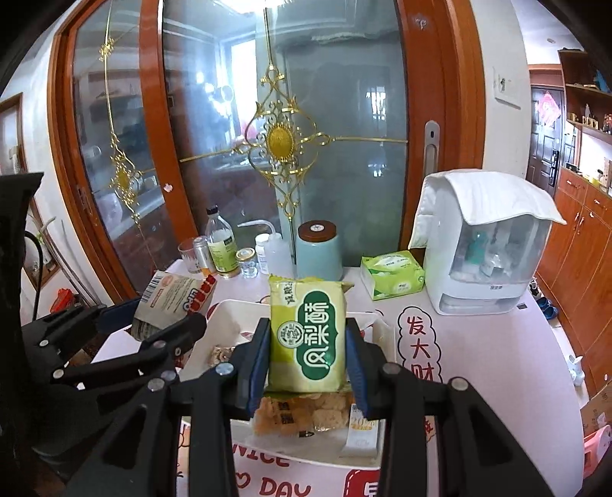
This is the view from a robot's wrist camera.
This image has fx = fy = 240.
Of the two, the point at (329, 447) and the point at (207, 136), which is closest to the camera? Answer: point at (329, 447)
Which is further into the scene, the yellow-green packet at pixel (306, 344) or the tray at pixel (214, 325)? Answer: tray
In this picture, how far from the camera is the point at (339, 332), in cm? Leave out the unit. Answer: 10.8
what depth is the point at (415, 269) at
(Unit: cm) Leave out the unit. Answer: 48.8
